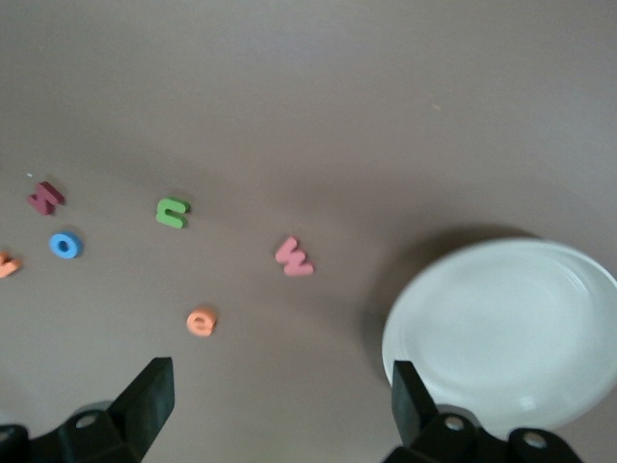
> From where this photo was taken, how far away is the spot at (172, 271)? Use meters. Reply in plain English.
The spot at (172, 271) has a depth from the camera of 0.347 meters.
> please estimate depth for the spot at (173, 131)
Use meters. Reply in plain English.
The spot at (173, 131) is at a depth of 0.299 meters.
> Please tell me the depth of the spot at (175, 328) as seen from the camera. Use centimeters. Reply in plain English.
From the lens, the spot at (175, 328) is about 37.1 centimeters away.
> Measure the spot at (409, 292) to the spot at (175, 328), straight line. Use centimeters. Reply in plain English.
The distance separating the spot at (409, 292) and the spot at (175, 328) is roughly 23.0 centimeters.
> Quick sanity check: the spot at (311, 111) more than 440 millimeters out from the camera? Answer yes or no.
No.
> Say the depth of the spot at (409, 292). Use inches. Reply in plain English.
Relative to the camera, the spot at (409, 292) sits at a depth of 12.1 inches.
